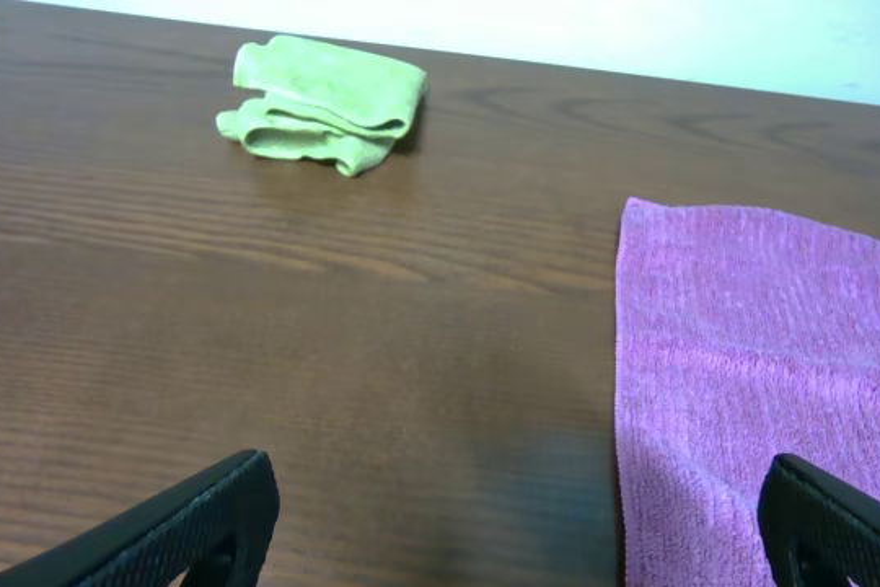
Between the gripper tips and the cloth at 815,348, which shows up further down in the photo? The gripper tips
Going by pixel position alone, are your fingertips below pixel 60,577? No
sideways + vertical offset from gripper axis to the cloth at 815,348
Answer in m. Right 0.180 m / down 0.094 m
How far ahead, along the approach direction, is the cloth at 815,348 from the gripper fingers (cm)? 19.8 cm
